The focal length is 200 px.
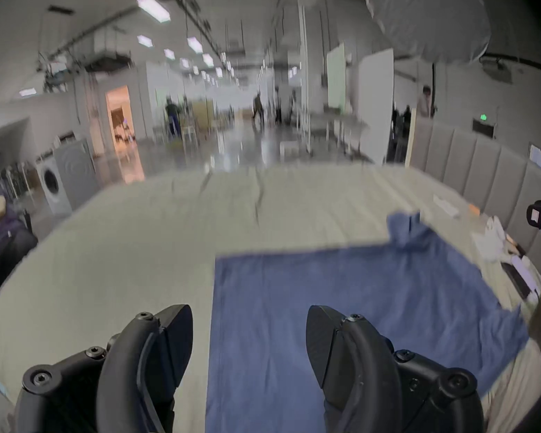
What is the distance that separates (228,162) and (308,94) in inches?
147.12

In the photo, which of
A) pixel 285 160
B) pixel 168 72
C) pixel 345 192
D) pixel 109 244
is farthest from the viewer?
pixel 168 72

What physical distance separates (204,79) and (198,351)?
7.822 metres

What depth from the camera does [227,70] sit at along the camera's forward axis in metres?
5.733

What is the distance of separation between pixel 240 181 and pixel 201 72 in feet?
23.968

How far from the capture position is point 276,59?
18.573 feet

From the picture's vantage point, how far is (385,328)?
27.1 centimetres

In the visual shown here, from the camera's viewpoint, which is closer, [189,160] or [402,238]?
[402,238]

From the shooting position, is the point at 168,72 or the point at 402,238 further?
the point at 168,72

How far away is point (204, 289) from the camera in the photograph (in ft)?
1.150

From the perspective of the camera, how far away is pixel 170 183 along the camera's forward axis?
868mm

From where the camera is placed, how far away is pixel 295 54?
18.173 ft

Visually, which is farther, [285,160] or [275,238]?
[285,160]

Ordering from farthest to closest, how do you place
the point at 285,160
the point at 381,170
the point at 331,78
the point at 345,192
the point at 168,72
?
the point at 168,72 → the point at 331,78 → the point at 285,160 → the point at 381,170 → the point at 345,192

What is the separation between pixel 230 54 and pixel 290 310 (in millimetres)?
8100

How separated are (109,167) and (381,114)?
5763 mm

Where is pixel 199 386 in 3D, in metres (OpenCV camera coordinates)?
(-0.091, 0.235, 0.193)

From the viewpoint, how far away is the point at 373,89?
2.536 m

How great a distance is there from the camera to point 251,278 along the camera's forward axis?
0.378 meters

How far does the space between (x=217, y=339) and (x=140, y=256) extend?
0.303 m

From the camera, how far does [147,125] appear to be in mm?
5440

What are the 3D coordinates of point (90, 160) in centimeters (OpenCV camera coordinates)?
(-224.6, -73.0, 173.6)

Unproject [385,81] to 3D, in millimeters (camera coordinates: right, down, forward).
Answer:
(1725, -1940, 2160)
